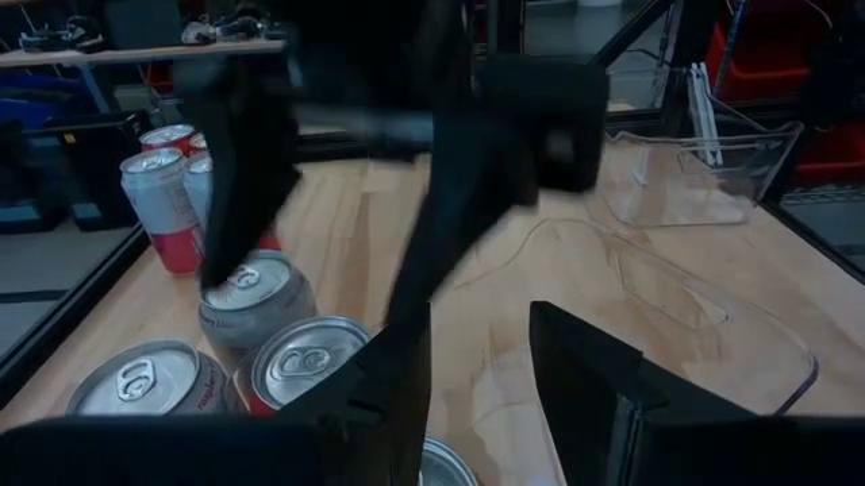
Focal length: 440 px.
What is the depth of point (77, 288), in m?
0.434
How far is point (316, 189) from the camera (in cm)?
61.3
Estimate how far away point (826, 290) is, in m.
0.385
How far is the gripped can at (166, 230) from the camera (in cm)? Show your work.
True size ≈ 12.6 cm
Edge pixels: (148, 151), (176, 274)
Size in pixels = √((176 − 148)² + (274 − 151)²) = 126 px
Depth = focal length × true size / size in pixels = 440 × 12.6 / 126 = 44.0 cm
